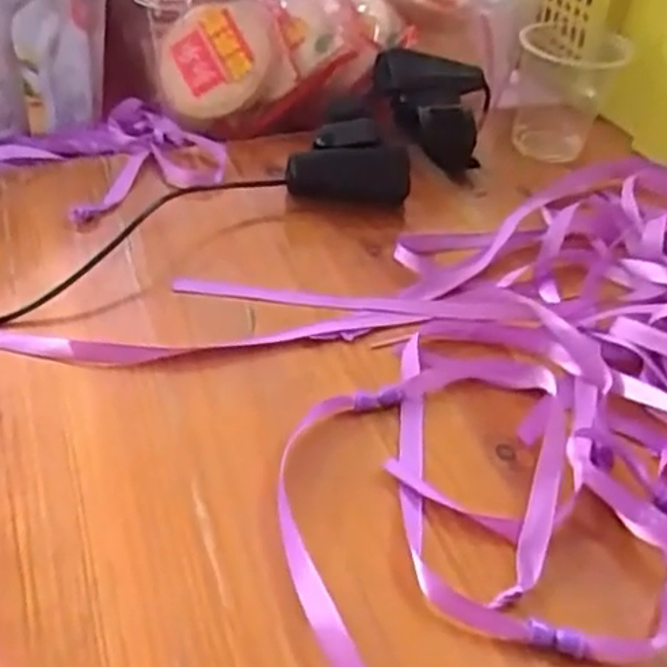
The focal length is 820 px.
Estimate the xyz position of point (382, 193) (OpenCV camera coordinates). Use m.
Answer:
(0.029, -0.084, 0.494)

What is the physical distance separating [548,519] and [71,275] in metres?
0.26

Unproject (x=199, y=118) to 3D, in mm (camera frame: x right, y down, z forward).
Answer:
(-95, -153, 574)

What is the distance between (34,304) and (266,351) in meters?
0.12

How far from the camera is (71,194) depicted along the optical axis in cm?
47.7

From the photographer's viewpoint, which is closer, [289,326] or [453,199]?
[289,326]

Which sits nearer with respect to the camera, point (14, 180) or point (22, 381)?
point (22, 381)

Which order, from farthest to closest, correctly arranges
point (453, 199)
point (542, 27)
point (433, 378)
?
point (542, 27) > point (453, 199) > point (433, 378)

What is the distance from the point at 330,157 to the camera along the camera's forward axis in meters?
0.49

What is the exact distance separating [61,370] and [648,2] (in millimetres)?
509

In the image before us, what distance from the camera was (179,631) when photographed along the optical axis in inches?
10.92

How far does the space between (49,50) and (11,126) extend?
61 millimetres

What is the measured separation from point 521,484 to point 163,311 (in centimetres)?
19.4

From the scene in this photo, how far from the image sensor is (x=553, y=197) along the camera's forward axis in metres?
0.50

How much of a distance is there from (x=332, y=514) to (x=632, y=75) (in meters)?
0.38

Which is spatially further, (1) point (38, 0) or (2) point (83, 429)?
(1) point (38, 0)

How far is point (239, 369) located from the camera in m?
0.38

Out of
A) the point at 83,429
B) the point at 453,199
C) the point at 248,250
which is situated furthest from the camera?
the point at 453,199

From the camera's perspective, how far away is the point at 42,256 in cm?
42.5

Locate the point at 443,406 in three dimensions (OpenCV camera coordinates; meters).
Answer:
(0.049, 0.033, 0.375)

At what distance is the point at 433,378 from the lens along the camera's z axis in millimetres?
380

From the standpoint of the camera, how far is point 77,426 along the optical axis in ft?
1.12

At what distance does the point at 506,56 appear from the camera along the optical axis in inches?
26.36
